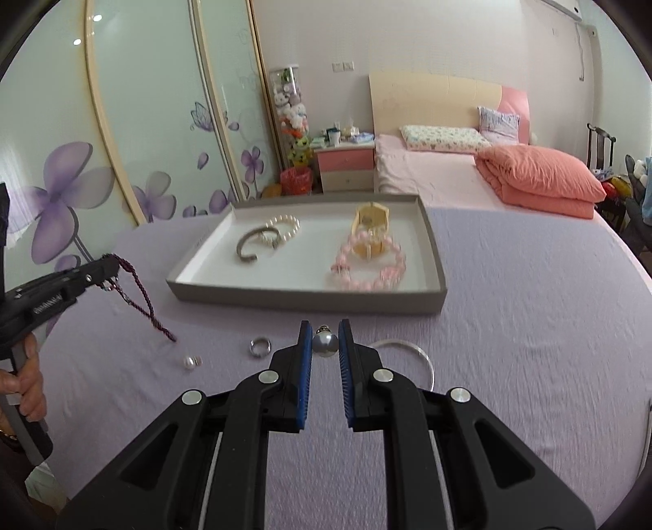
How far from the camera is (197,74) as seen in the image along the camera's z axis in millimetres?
980

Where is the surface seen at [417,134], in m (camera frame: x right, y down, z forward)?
(0.667, -0.940, 1.551)

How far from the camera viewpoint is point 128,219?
0.718m

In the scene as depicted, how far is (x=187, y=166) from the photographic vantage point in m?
1.077

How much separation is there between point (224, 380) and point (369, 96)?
221.0 centimetres

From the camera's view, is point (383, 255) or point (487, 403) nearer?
point (487, 403)

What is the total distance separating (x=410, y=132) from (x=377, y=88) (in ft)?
1.645

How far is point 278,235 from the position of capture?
354 millimetres

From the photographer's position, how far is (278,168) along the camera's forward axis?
2.198 m

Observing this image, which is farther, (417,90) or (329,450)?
(417,90)

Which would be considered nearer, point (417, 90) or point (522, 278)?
point (522, 278)

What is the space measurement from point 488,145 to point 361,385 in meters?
1.937

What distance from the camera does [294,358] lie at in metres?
0.089

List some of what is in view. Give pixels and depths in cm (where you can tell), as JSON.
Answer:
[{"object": "yellow bangle", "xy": [371, 230]}, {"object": "grey pearl pendant", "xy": [325, 342], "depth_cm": 11.6}, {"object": "silver ring", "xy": [260, 347]}, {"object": "loose pearl", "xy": [191, 362], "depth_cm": 21.5}, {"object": "pink nightstand", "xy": [346, 167], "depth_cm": 185.8}, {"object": "pink bead bracelet", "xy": [369, 269]}]

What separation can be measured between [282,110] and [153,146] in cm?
124.2

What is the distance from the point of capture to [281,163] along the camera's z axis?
7.344 ft

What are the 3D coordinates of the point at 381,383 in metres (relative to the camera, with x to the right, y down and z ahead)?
(0.018, 0.038, 0.072)

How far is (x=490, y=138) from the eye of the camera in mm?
1474
